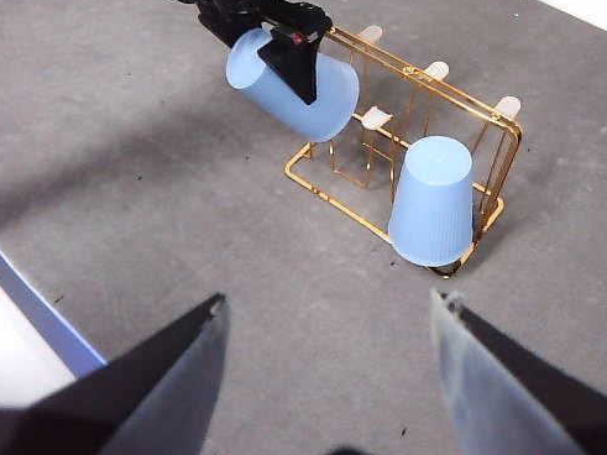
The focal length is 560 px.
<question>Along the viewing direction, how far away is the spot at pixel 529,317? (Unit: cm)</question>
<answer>Approx. 53.3 centimetres.</answer>
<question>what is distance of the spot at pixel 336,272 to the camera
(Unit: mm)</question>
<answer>Approx. 565 millimetres.</answer>
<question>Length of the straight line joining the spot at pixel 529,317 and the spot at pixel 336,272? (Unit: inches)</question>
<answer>Approx. 7.6 inches.</answer>
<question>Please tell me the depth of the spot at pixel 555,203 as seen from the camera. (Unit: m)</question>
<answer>Approx. 0.605 metres.</answer>
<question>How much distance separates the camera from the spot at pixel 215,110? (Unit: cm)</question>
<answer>Approx. 69.2 centimetres.</answer>
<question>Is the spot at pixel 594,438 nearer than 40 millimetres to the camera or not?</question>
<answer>No.</answer>
